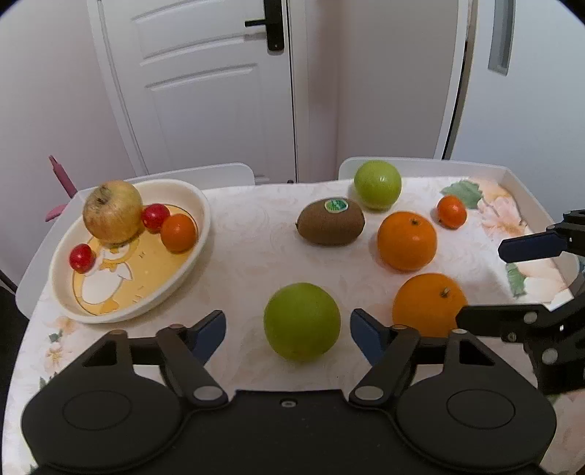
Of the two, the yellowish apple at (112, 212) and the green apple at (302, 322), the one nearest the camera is the green apple.
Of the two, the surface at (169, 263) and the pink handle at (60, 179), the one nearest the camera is the surface at (169, 263).
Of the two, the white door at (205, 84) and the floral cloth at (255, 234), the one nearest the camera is the floral cloth.
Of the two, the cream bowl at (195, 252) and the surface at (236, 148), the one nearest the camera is the cream bowl at (195, 252).
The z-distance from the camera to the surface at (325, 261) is 25 centimeters.
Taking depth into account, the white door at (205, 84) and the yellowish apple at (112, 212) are 98 centimeters apart.
